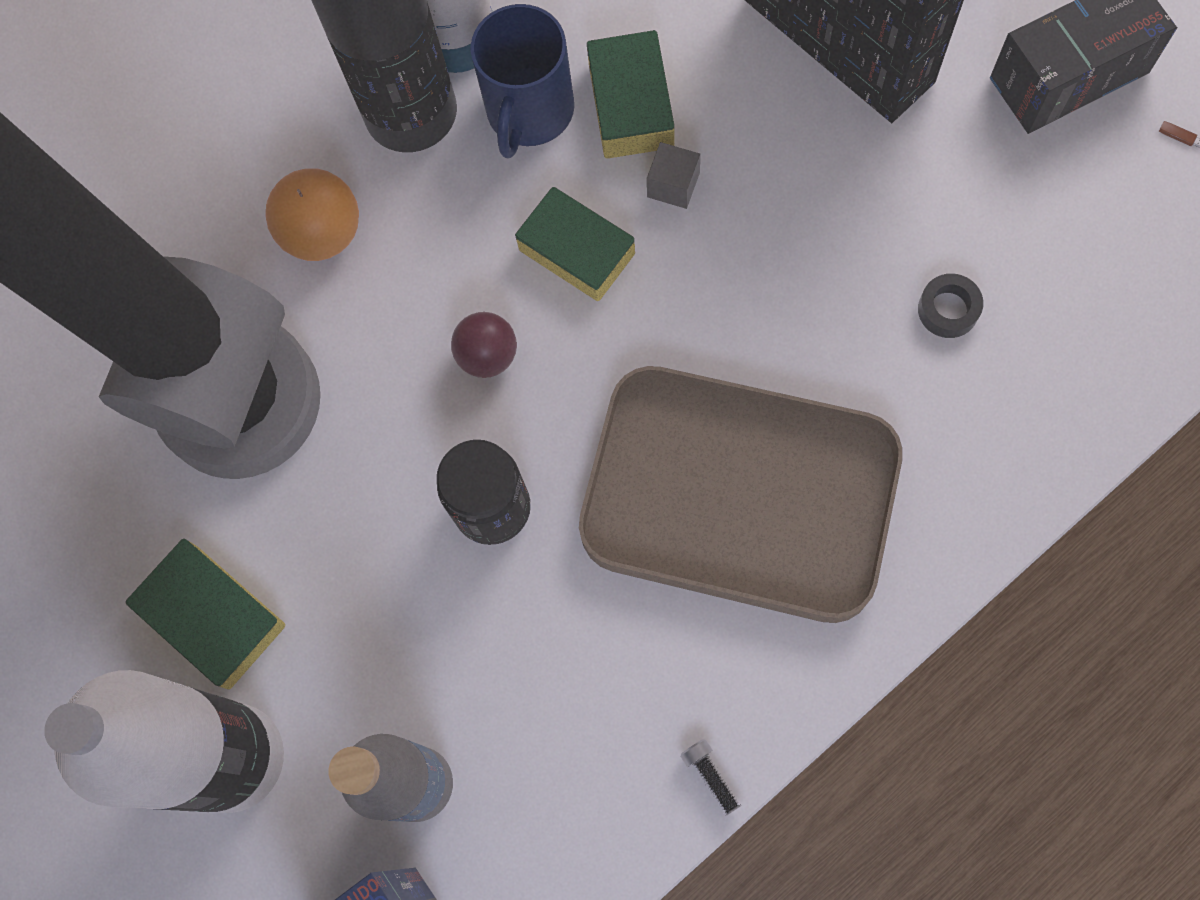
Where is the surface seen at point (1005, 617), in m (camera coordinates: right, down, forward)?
(0.572, 0.236, 1.920)

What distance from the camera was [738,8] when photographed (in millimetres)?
1284

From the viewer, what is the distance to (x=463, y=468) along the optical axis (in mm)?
1066

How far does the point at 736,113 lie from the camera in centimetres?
125.4

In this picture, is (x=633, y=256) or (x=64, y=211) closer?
(x=64, y=211)

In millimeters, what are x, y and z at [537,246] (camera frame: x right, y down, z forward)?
(-55, -178, 1192)

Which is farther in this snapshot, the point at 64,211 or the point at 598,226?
the point at 598,226

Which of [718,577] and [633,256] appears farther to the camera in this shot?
[633,256]

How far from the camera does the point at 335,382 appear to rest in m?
1.202

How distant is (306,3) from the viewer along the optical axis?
4.299 feet

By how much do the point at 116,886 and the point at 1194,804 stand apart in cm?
141.0

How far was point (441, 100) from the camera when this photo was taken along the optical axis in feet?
3.988

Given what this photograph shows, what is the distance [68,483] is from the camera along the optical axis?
119.0cm

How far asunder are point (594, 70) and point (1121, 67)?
1.520ft

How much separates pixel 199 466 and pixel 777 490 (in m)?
0.490

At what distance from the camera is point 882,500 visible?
1.144 m

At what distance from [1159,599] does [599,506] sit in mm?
1106
